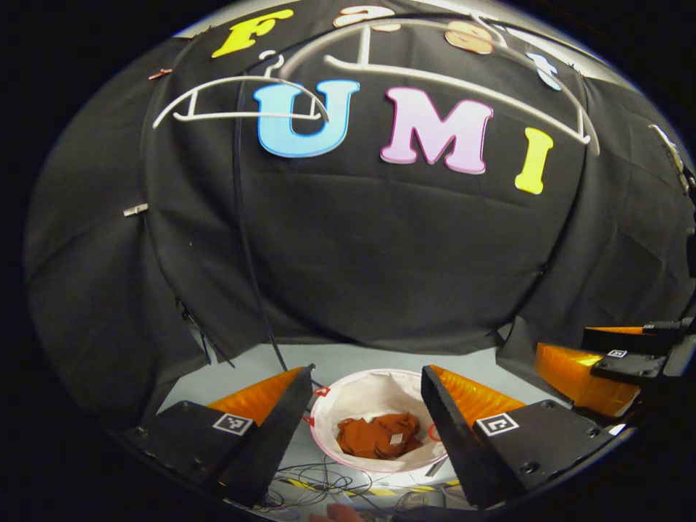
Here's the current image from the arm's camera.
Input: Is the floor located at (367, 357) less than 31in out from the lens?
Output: no
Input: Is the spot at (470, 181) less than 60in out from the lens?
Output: yes
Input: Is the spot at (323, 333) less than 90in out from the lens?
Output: yes
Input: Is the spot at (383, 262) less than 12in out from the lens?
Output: no
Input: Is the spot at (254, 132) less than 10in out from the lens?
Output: no
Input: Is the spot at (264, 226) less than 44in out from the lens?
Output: yes
